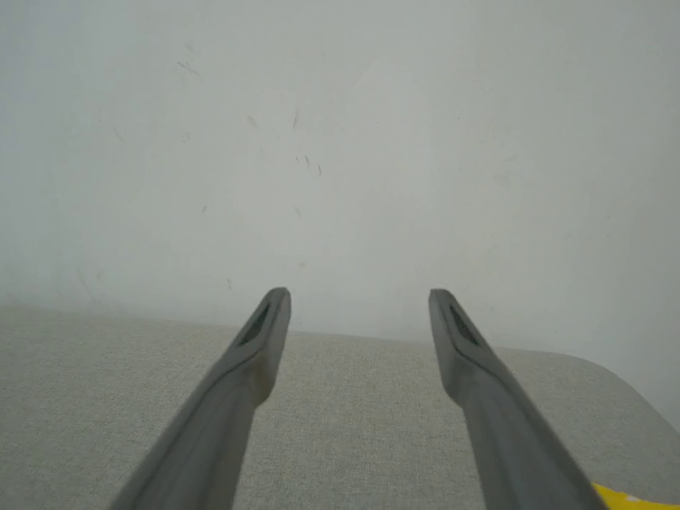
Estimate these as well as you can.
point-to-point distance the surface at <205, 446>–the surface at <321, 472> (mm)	229
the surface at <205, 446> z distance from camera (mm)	65
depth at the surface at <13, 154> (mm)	546
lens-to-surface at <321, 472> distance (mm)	257
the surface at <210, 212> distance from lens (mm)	547
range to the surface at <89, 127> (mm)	515
